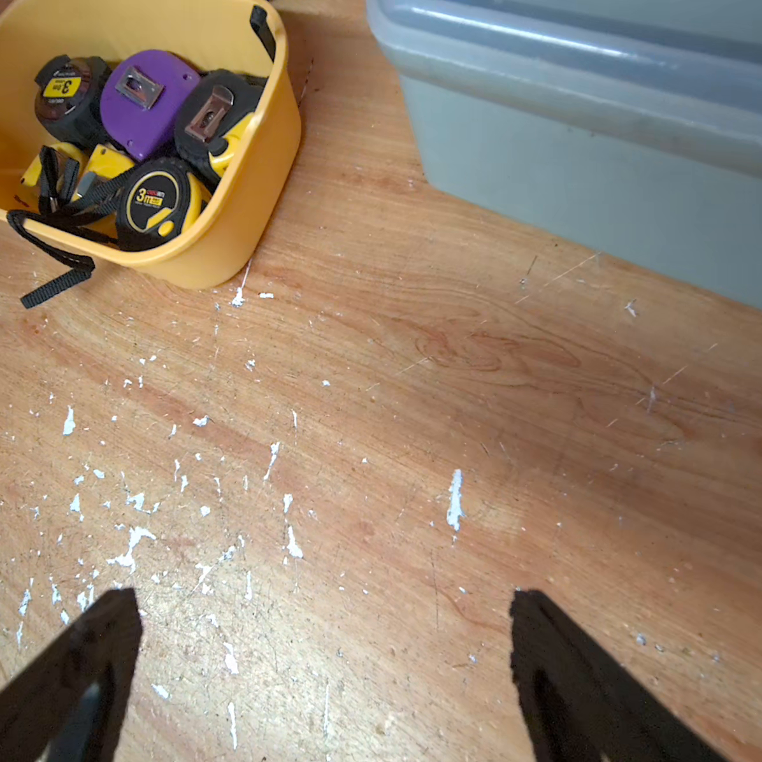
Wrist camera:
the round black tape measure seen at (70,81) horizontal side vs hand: Left.
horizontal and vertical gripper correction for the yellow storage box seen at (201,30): Left: 9.1 centimetres, up: 15.3 centimetres.
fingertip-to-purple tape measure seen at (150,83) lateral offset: Left: 13.3 centimetres.
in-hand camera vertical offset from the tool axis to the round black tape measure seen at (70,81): Up: 12.8 centimetres.
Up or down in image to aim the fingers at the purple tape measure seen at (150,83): Up.
